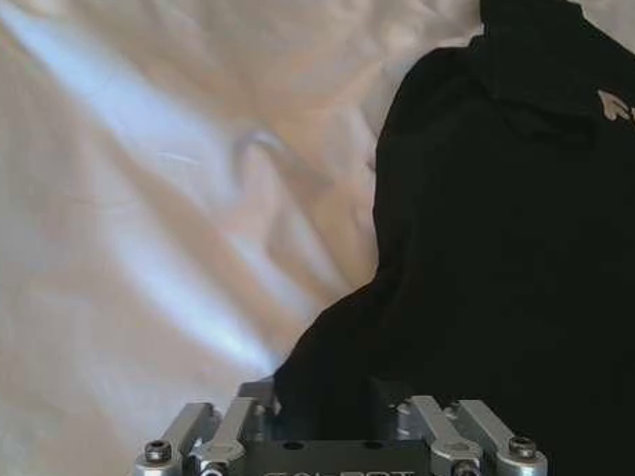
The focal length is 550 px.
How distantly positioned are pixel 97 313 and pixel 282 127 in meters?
0.173

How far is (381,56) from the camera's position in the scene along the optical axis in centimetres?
43.6

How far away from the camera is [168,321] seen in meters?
0.220

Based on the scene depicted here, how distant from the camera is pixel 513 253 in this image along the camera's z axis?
313mm

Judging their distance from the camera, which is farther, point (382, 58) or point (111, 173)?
point (382, 58)

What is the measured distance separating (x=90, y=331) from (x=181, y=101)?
0.137 m

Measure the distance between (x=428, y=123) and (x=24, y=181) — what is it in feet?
0.837

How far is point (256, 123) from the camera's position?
31.5 cm

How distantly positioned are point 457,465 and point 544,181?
28.4 cm

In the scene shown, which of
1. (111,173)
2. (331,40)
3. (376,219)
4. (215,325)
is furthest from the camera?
(331,40)

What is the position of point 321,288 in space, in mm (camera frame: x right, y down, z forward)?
(2, 24, 254)

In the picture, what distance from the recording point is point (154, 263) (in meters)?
0.240

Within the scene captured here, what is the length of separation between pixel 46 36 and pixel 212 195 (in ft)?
0.374

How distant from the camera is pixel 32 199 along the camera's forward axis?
0.741ft

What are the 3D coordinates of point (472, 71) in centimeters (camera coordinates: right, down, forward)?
(12.0, -13.0, 43.7)

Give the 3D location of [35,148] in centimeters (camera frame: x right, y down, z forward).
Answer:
(-12.6, -4.0, 23.8)

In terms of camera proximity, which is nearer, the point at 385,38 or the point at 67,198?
the point at 67,198

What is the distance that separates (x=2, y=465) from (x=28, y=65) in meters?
0.187

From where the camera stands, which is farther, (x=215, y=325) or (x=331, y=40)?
(x=331, y=40)

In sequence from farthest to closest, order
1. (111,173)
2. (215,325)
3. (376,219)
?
(376,219), (111,173), (215,325)

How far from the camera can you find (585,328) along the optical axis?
0.971ft

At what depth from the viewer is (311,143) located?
34.0 centimetres

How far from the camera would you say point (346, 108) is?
0.370 meters
